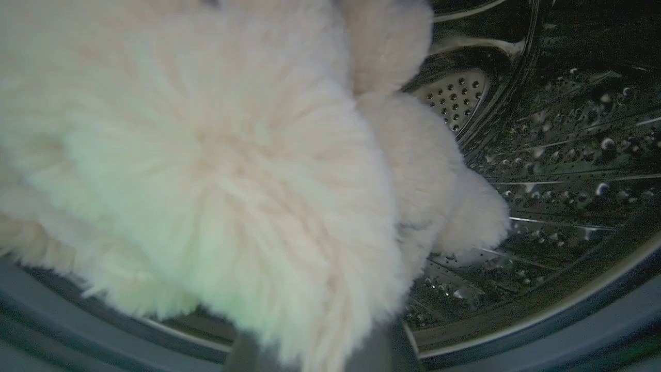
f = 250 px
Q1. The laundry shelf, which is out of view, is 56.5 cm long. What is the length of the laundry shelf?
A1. 56.5 cm

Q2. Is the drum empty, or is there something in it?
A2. There is something fluffy in the drum.

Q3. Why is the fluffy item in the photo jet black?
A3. It isn't black; it's whitish cream.

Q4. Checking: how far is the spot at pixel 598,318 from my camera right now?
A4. 11.0 cm

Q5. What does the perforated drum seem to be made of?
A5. It seems to be made of shiny metal.

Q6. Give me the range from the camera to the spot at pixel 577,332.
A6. 11.3 cm

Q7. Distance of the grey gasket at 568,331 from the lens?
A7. 11.6 cm

